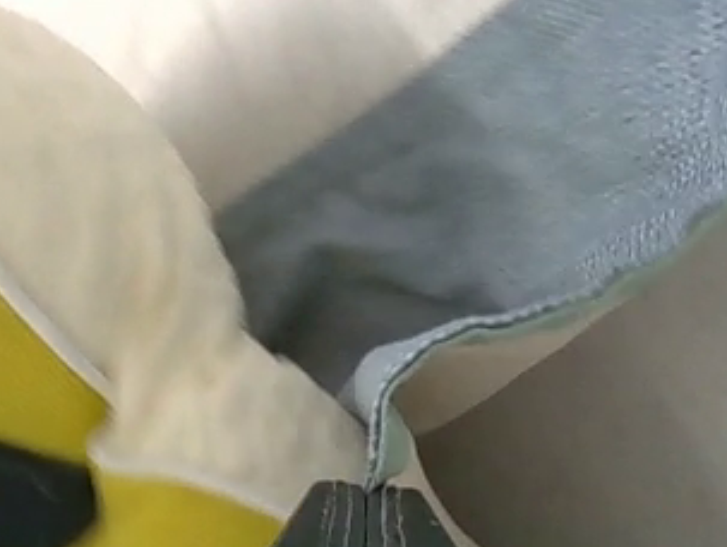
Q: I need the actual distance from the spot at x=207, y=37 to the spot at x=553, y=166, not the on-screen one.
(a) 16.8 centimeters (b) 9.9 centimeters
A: a
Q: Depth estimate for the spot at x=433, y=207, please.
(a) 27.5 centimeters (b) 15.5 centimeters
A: a
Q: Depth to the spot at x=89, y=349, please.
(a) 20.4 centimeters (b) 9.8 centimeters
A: a
